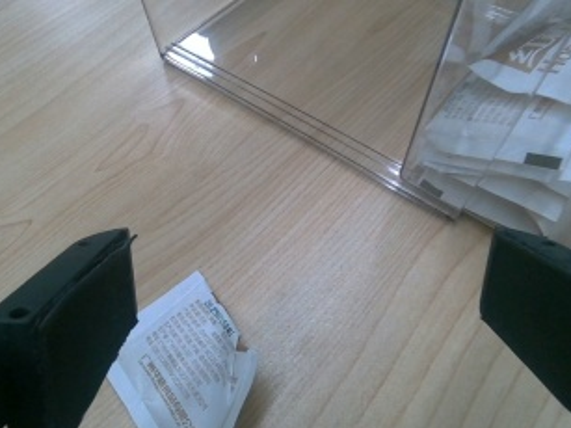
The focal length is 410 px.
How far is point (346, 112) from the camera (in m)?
0.209
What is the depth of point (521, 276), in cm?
8.4
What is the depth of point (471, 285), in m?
0.157
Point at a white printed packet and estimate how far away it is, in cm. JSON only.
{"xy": [181, 374], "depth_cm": 14.2}
